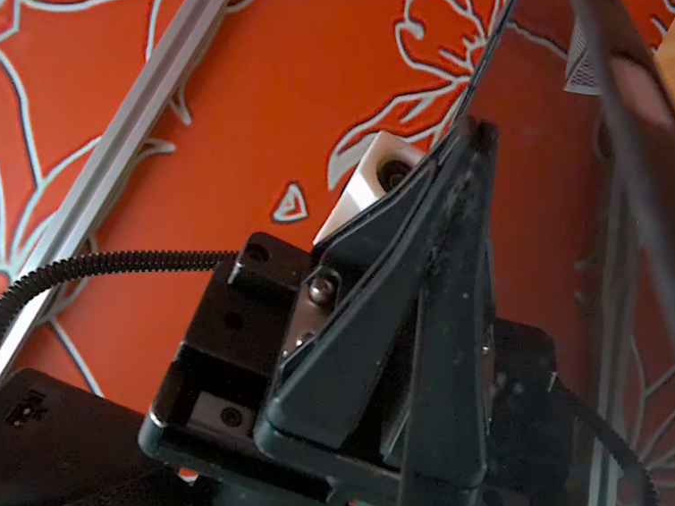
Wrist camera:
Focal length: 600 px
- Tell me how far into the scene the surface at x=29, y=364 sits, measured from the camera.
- I'd say 641 mm.
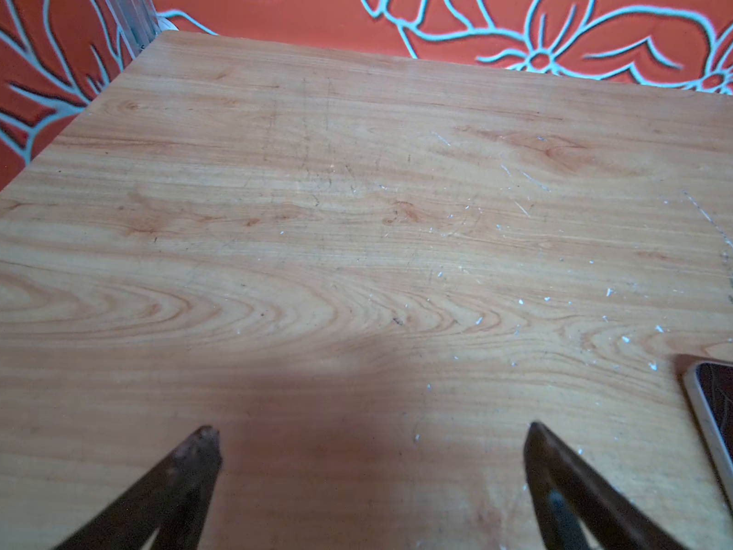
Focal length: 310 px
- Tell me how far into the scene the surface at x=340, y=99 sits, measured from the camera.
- I'd say 312 mm.
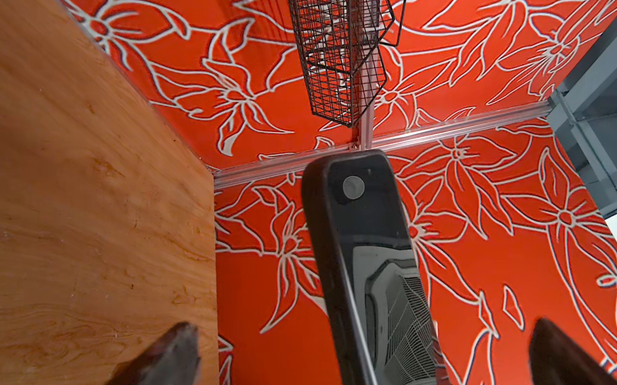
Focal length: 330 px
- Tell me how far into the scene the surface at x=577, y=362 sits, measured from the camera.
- I'd say 74 mm.
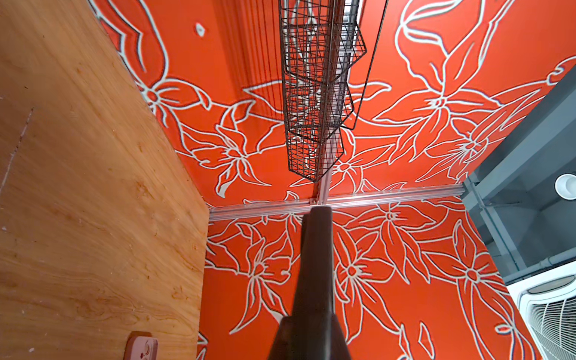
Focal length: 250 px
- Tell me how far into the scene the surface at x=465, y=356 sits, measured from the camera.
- I'd say 658 mm.
